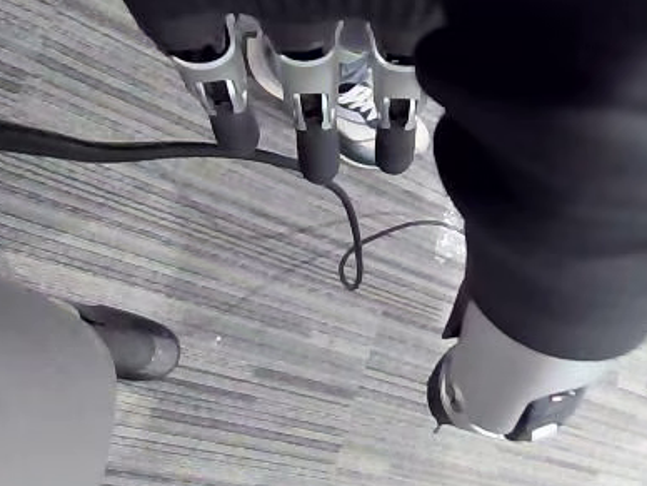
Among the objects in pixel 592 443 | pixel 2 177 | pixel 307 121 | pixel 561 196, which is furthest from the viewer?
pixel 592 443

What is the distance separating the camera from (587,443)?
0.831 metres

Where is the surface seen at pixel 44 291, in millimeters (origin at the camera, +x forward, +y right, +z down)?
(596, -306, 54)

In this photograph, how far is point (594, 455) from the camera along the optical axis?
0.837 meters

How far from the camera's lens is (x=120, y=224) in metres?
0.620

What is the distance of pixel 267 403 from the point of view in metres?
0.672

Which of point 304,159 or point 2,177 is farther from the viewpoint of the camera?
point 2,177

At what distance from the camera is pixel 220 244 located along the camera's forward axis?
25.84 inches

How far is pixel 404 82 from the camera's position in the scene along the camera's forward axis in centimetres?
14.4

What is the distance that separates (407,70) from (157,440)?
605 mm

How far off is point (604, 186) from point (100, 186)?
24.61 inches

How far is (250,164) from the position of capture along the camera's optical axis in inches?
26.36

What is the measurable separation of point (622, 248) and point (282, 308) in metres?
0.620

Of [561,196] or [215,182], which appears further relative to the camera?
[215,182]

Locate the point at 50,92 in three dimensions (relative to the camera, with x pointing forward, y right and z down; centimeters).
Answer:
(60.2, -30.2, -16.8)

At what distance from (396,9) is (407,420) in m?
0.732

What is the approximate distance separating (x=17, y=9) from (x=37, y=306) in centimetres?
60.1

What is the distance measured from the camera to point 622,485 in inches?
33.78

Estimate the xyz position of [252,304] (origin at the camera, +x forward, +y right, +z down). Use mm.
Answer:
(668, -90, 80)

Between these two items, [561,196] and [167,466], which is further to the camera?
[167,466]

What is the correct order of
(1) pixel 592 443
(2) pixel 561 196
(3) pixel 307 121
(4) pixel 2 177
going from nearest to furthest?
(2) pixel 561 196 < (3) pixel 307 121 < (4) pixel 2 177 < (1) pixel 592 443

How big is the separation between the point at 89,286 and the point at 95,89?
0.744ft

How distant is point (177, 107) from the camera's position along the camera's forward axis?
2.114ft
